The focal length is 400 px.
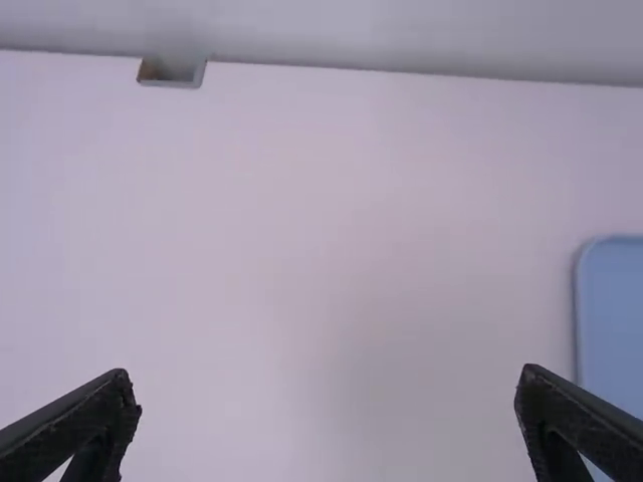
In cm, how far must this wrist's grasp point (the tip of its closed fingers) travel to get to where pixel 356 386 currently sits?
20.2

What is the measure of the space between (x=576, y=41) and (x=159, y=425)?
0.45m

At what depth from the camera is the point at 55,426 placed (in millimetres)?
69

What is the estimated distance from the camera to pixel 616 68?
0.34m

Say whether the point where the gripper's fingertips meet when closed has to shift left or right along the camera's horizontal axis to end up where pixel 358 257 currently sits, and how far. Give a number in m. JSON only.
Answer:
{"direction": "right", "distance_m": 0.027}

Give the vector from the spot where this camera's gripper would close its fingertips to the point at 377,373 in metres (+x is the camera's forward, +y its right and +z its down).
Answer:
(0.191, 0.039, 0.058)

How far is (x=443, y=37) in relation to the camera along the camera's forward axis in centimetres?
33.8

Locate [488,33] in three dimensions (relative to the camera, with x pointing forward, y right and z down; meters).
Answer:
(0.328, 0.139, -0.178)

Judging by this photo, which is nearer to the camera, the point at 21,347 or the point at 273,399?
the point at 273,399

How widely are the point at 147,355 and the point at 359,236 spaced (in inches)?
7.39

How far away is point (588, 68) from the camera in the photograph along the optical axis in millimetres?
349

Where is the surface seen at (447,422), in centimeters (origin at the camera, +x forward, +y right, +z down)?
(27.3, 8.7, 12.3)

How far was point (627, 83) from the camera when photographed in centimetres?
35.8

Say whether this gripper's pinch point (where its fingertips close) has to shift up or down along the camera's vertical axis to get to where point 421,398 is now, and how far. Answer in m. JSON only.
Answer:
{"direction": "down", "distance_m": 0.074}

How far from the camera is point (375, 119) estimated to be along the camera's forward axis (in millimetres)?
343

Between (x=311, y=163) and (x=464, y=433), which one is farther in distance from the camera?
(x=311, y=163)

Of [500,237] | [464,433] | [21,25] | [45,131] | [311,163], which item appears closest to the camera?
[464,433]

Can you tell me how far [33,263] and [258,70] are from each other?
0.26 m

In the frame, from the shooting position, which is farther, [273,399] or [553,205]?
[553,205]

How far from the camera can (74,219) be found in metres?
0.34

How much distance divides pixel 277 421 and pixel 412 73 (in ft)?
1.02

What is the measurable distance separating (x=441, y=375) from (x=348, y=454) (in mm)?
86

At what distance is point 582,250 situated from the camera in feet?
0.98

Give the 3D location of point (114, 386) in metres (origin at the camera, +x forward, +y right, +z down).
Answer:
(0.087, -0.046, 0.031)

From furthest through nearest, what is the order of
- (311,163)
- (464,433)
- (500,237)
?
(311,163), (500,237), (464,433)

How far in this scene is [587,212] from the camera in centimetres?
30.8

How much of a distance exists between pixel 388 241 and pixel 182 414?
20.1cm
